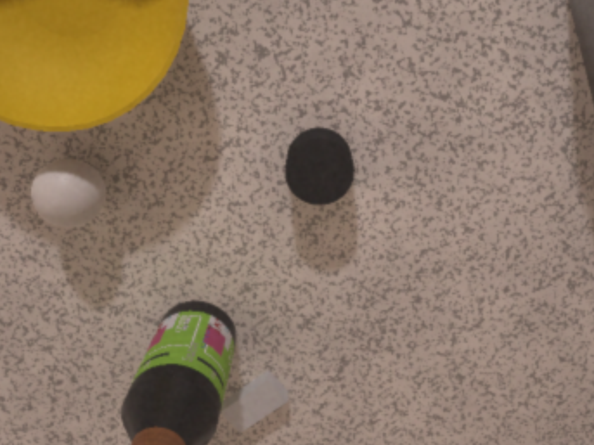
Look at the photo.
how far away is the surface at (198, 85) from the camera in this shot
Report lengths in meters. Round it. Roughly 0.37 meters.
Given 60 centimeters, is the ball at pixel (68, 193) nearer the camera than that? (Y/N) Y.
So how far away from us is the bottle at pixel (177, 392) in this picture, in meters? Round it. Roughly 0.34 meters.
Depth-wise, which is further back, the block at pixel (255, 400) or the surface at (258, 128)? The block at pixel (255, 400).
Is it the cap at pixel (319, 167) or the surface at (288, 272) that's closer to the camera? The cap at pixel (319, 167).
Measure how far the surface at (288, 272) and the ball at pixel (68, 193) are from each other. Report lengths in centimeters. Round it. Roughly 15 centimeters.
